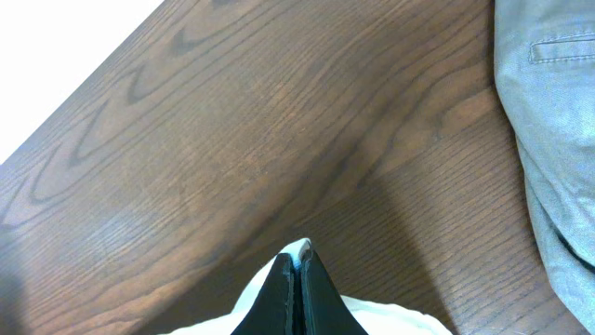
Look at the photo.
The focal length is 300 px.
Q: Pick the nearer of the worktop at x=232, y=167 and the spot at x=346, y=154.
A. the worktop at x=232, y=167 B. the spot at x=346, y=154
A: B
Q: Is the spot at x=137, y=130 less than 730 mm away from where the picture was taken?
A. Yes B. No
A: A
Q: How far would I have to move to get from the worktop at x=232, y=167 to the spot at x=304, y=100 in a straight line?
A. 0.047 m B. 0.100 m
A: B
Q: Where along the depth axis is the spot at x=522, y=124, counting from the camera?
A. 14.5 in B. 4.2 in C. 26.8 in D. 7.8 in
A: D
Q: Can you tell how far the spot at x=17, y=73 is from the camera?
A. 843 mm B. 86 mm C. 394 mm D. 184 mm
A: C
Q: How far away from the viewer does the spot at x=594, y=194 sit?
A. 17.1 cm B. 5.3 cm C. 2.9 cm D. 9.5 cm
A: A
